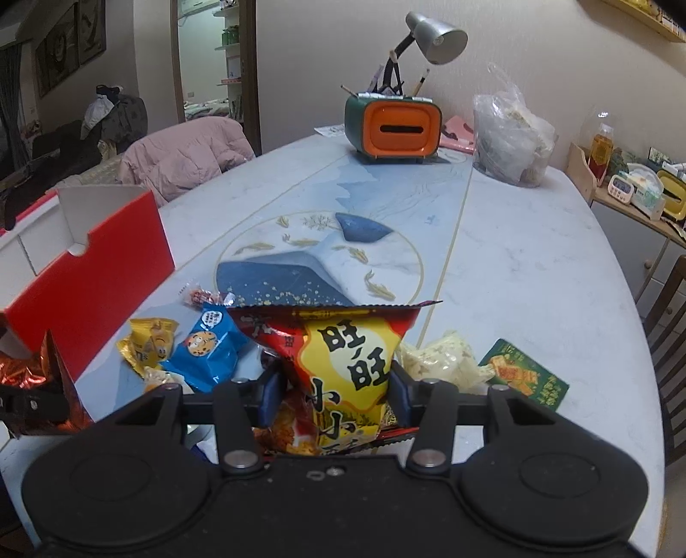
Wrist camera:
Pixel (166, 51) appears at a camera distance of 1433mm.
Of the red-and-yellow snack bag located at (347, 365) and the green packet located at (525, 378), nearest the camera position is the red-and-yellow snack bag.
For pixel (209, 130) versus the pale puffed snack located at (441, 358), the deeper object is pixel (209, 130).
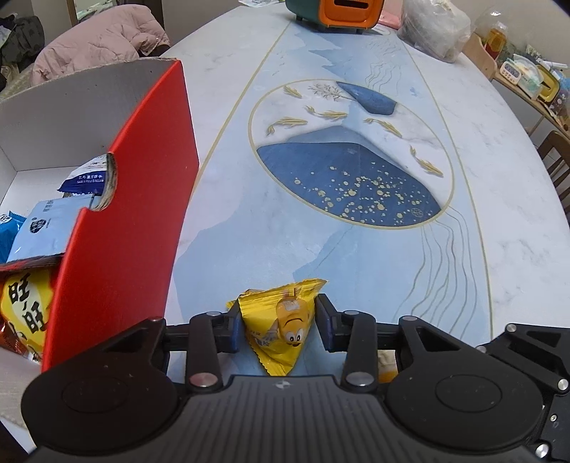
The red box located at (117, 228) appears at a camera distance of 103mm.
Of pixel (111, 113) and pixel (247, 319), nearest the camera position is pixel (247, 319).
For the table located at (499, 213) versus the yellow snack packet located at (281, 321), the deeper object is the table.
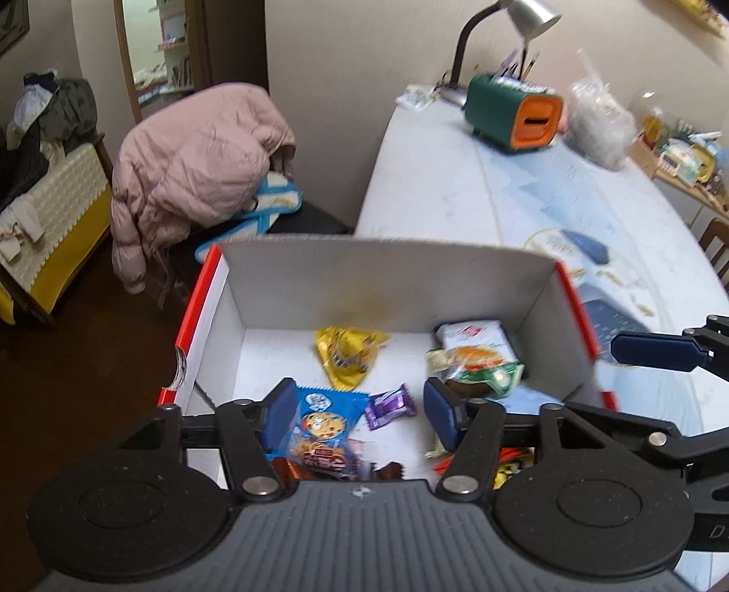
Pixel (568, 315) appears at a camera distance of 227mm.
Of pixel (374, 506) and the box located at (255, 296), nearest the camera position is pixel (374, 506).
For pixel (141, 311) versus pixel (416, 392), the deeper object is pixel (141, 311).
